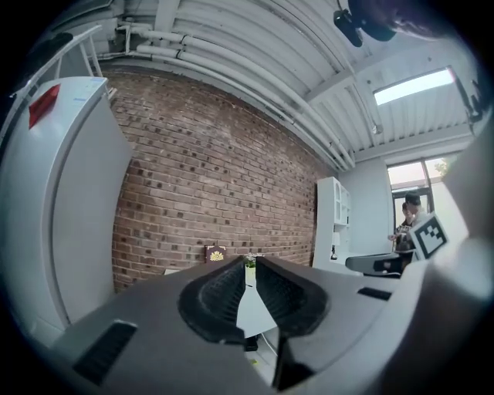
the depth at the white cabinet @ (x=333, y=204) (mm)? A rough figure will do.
1349
